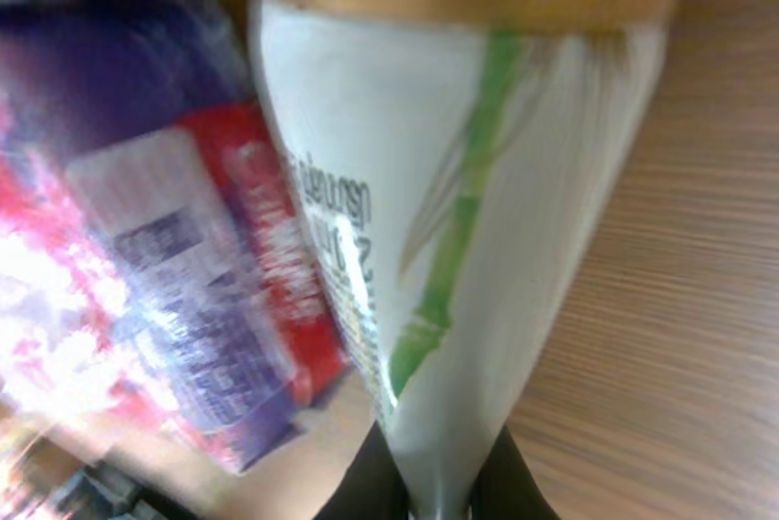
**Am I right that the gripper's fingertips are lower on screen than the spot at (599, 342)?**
Yes

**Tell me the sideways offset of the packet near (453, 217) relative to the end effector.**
0.3 centimeters to the right

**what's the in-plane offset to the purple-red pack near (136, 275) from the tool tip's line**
6.5 centimeters to the left; 2.6 centimeters up

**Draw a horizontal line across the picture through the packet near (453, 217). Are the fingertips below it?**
Yes

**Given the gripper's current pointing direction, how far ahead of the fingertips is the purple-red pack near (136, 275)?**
Around 1.8 centimeters

